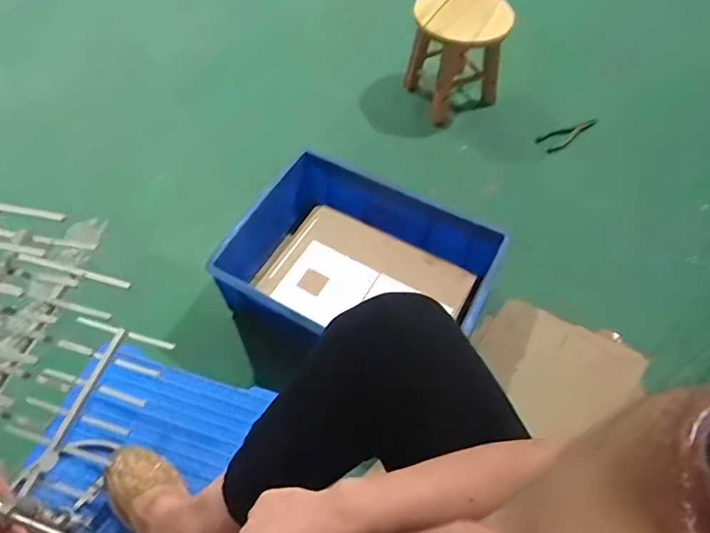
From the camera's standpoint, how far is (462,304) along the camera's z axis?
3.460 feet

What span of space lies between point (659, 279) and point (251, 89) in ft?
4.057

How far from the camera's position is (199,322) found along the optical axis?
41.76 inches

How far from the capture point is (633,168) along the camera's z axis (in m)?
0.787

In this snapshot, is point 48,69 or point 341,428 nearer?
point 341,428

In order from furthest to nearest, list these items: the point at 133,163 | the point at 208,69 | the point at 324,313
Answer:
1. the point at 133,163
2. the point at 208,69
3. the point at 324,313

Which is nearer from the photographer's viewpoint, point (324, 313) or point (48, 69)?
point (324, 313)

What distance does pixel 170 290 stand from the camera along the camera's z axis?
105.1 centimetres

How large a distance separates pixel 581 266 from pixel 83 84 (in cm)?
162.1

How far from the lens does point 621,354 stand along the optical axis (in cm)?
91.4

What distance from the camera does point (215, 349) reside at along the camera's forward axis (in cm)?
106.5

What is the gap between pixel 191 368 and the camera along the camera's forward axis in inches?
41.31

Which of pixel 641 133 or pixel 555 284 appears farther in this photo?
pixel 555 284

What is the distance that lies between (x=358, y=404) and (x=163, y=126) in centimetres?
137.2

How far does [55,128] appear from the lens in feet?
5.581

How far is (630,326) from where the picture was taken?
4.131 ft

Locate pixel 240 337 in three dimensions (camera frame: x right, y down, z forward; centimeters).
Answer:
(-24.5, 15.2, 107.7)

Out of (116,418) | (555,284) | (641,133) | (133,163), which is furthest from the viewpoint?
(133,163)

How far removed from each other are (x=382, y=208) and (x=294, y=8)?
67.8 cm

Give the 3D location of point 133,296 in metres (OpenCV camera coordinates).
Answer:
(-0.449, 0.060, 1.023)

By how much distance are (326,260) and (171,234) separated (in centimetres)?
97.4

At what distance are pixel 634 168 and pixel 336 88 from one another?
0.908 meters

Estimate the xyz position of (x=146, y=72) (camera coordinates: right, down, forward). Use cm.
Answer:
(-67.5, -62.7, 162.9)
